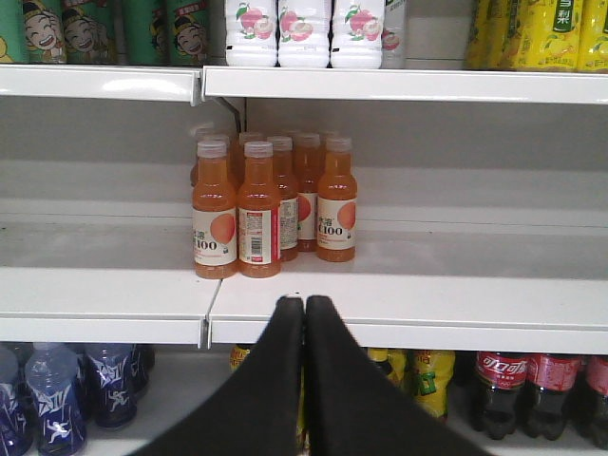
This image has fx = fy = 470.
Could you tell me the width of the orange juice bottles at (x=256, y=209) (mm)? Roughly is fine. Leave out the unit. 56
What would a ruler say the orange juice bottles at (x=256, y=209) is, lengthwise (mm)? Roughly is fine. Leave out the unit. 197
